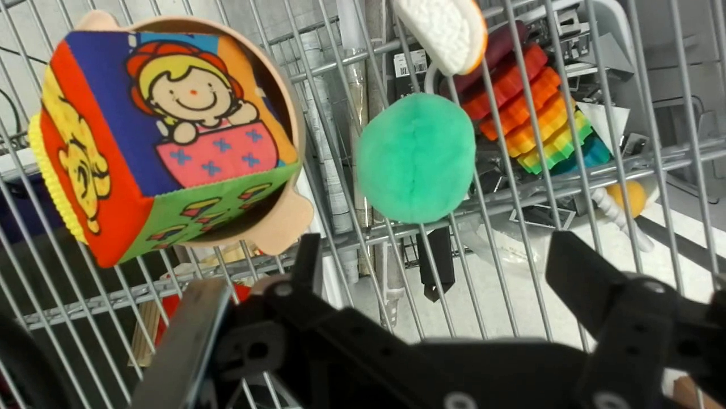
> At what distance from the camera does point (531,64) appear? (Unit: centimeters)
Roughly 59.4 centimeters from the viewpoint.
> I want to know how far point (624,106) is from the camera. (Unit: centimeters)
70.4 centimeters, roughly.
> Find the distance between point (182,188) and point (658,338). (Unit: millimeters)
I'd say 155 millimeters.
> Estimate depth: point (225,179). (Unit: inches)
It's about 6.9 inches away.
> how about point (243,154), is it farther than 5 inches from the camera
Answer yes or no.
Yes.
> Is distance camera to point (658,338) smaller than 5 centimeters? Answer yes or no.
No.
